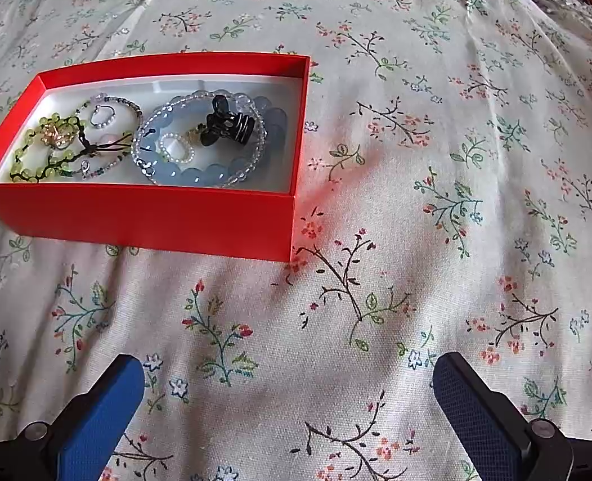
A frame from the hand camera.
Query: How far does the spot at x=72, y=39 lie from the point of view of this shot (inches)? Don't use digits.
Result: ten inches
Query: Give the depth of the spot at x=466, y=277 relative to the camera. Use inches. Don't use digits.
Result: seven inches
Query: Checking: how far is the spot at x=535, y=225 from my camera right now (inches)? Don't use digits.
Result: seven inches
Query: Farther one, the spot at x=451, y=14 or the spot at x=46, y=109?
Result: the spot at x=451, y=14
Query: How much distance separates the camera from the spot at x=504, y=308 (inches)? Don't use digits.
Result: six inches
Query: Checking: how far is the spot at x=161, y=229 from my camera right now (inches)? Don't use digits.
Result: six inches
